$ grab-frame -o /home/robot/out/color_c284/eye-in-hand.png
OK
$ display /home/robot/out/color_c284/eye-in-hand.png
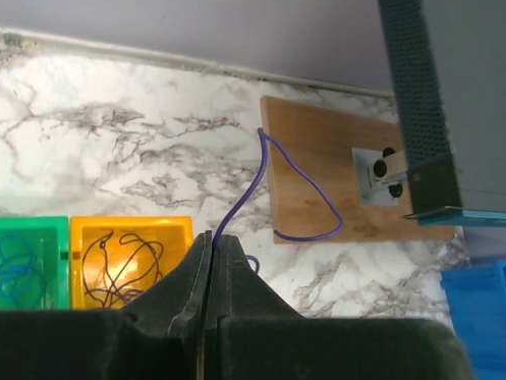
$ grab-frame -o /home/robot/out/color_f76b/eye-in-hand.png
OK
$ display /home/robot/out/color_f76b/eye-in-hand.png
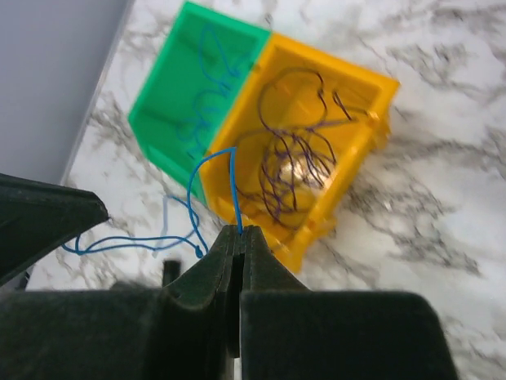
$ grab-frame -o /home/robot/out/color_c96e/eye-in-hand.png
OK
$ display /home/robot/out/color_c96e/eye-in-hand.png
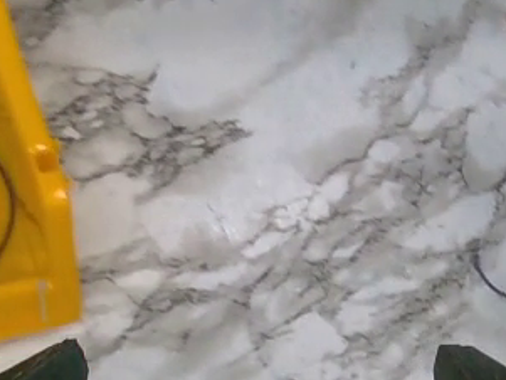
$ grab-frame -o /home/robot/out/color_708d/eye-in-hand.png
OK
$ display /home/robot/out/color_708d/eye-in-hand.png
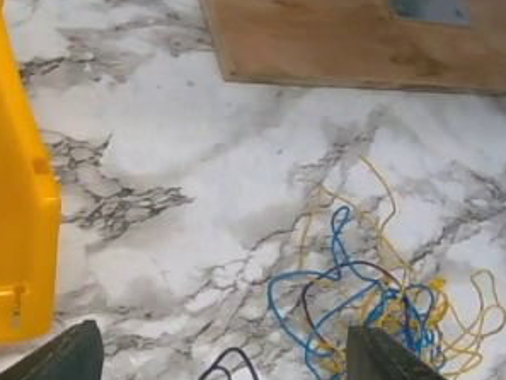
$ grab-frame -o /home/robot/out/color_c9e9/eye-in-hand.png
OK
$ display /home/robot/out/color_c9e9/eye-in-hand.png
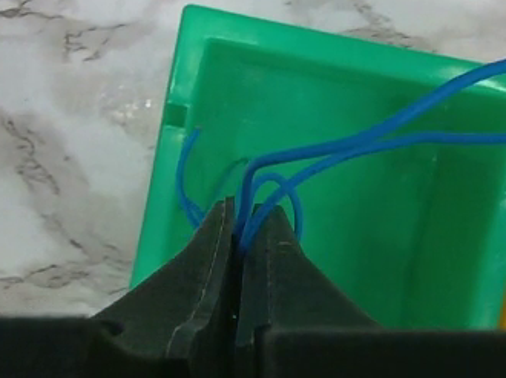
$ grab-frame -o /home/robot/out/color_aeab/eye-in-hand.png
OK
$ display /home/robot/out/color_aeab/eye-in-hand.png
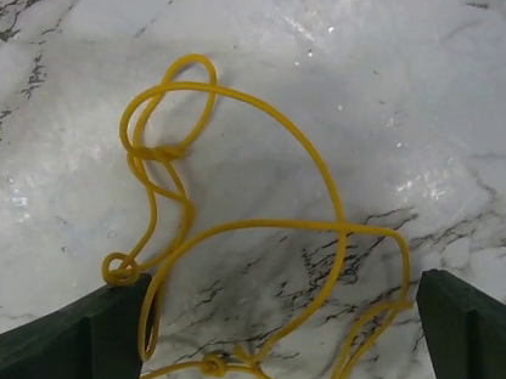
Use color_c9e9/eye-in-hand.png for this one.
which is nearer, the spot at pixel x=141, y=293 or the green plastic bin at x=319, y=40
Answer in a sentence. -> It's the spot at pixel x=141, y=293.
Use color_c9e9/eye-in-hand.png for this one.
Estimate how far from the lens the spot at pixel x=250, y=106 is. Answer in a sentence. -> It's roughly 0.263 m from the lens.
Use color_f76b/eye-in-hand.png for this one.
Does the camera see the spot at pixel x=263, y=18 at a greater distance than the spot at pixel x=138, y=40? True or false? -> False.
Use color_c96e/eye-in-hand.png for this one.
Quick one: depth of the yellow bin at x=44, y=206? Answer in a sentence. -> It's 0.242 m away.
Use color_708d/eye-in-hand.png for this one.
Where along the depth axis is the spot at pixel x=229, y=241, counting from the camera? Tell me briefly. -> 0.391 m or so.
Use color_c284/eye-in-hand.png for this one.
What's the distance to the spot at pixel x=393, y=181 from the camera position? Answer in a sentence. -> It's 0.646 m away.
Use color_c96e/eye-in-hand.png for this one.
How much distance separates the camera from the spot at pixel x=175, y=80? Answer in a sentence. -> It's 0.354 m away.
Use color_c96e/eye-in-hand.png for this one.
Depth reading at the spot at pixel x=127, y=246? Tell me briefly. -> Maybe 0.323 m.
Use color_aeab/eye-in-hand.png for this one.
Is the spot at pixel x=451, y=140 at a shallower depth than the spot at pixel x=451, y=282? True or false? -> False.
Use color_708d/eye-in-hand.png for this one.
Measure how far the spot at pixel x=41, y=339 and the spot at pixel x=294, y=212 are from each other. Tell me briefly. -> Approximately 0.181 m.
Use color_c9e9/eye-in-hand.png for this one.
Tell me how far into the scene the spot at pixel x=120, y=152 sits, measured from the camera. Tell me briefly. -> 0.273 m from the camera.
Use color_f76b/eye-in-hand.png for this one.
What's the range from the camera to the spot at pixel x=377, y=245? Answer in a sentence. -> The camera is 0.295 m from the spot at pixel x=377, y=245.
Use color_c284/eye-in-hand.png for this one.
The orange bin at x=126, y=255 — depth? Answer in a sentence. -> I'd say 0.436 m.
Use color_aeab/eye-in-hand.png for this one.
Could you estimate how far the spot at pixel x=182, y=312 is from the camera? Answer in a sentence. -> That's 0.158 m.
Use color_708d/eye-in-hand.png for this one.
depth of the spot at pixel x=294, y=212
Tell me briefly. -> Depth: 0.426 m.
